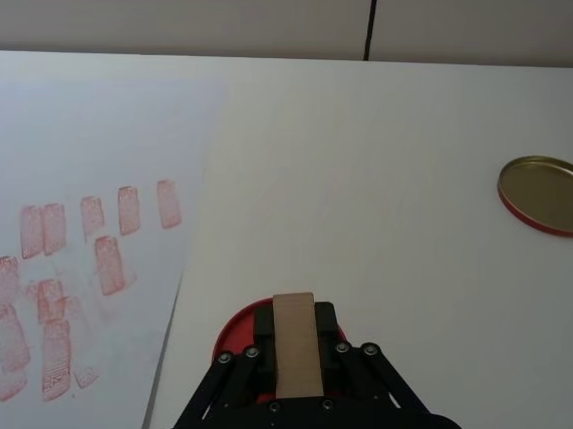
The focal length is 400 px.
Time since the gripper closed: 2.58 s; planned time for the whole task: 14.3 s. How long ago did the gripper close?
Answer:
The gripper closed 2.58 s ago.
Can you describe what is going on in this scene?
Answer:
A black gripper is holding a tan block over a round red object on a white table. On the left is a sheet of white paper covered in reddish rectangular marks, and on the right a round lid with a gold inside and a red rim lies on the table.
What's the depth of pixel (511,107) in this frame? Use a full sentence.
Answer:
Along the camera's viewing axis, pixel (511,107) is 0.324 m out.
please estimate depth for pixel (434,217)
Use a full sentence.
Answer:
Pixel (434,217) has a depth from the camera of 0.254 m.
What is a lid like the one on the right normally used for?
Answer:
It is normally used to close a container such as a jar or tin.
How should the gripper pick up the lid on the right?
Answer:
Grip it gently by its rim.
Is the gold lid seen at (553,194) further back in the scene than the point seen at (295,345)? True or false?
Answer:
true
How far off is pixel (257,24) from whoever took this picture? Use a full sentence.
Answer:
The distance between the lens and pixel (257,24) is 0.352 m.
